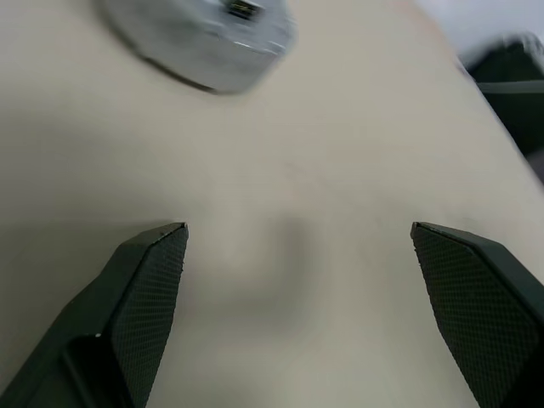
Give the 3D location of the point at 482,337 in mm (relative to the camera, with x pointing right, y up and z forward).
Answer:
(43, -27, 69)

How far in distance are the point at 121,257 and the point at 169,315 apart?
2.1 centimetres

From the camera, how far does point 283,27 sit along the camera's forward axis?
153mm

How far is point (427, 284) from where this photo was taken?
0.320 ft

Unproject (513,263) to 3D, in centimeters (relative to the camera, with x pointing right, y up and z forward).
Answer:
(5.1, -1.2, 7.0)

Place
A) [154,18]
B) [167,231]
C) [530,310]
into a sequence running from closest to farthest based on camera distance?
1. [530,310]
2. [167,231]
3. [154,18]

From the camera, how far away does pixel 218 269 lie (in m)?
0.111

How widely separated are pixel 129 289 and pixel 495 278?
0.071m

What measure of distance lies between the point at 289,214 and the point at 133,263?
0.086m

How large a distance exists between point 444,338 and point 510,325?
0.088 ft

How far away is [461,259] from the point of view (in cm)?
7.6

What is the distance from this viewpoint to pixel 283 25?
6.04 inches

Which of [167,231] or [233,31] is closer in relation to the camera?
[167,231]

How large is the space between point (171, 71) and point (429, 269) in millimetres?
122

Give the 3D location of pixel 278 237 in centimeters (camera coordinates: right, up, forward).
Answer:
(0.3, -1.3, 13.6)

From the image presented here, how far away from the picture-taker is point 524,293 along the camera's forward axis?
0.201 feet

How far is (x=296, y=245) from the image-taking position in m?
0.140

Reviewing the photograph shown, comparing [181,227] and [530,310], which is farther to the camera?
[181,227]

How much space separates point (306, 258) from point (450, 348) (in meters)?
0.067

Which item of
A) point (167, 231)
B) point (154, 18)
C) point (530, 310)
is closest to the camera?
point (530, 310)

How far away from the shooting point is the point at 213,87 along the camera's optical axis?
14.6 cm

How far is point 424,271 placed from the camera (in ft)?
0.323

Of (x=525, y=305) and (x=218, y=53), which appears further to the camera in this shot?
(x=218, y=53)
